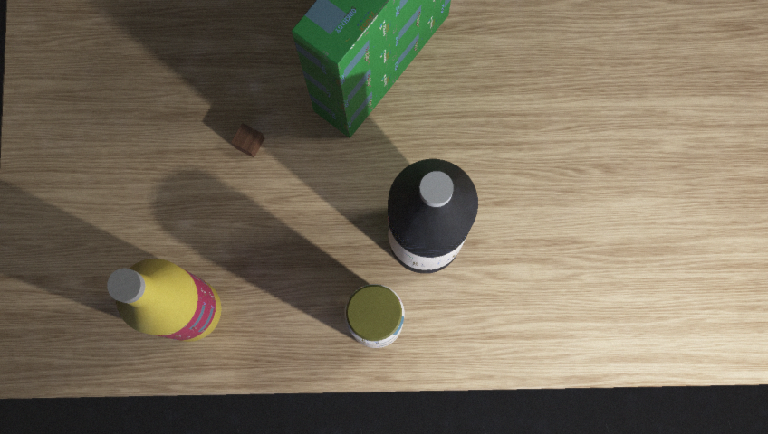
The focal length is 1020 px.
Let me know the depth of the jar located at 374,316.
Depth: 1.059 meters.
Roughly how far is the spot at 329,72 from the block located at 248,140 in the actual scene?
Looks like 0.238 meters.
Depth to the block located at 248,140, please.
The camera is 1.215 meters from the block located at 248,140.
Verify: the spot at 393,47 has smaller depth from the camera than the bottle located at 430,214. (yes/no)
No.
